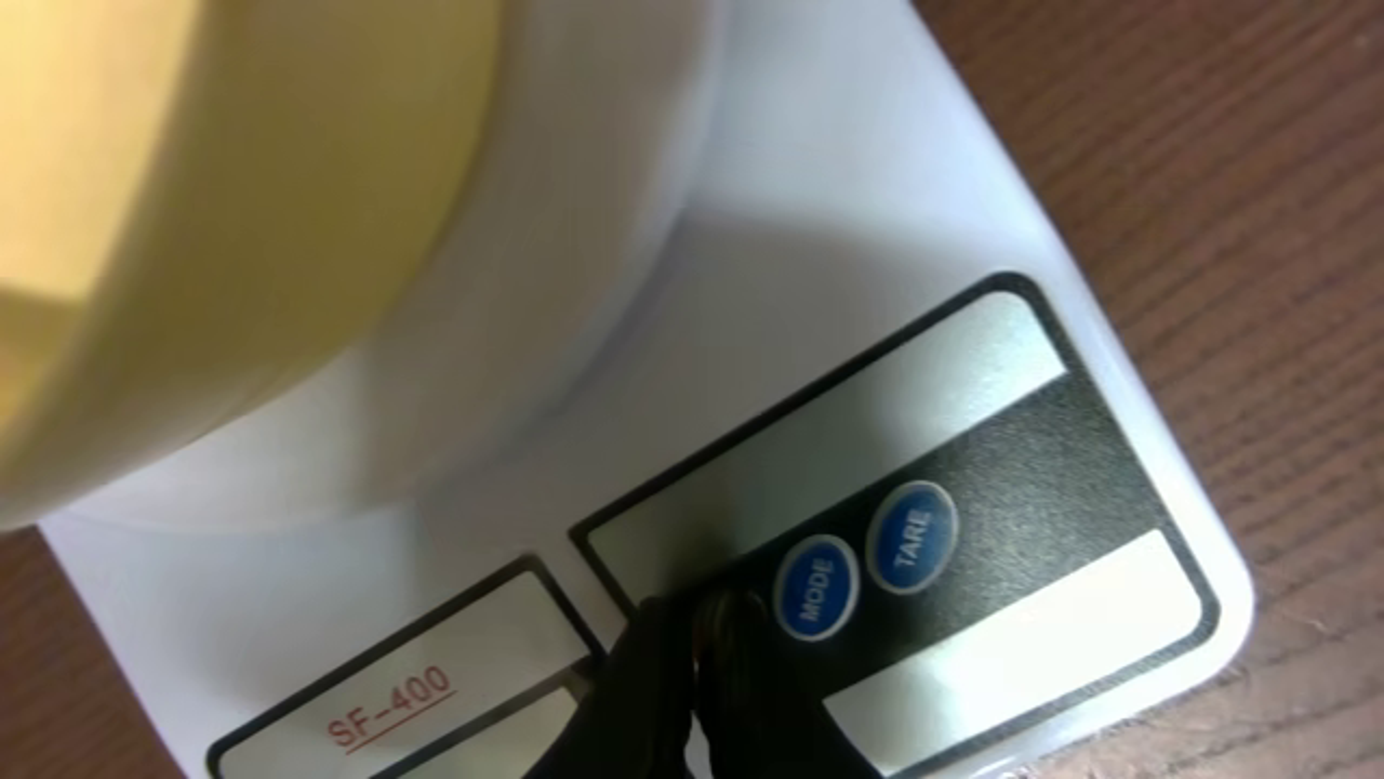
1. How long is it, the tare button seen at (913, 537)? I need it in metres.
0.015m
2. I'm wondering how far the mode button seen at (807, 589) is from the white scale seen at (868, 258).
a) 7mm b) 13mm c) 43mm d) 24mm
c
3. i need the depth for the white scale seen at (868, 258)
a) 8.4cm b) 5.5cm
a
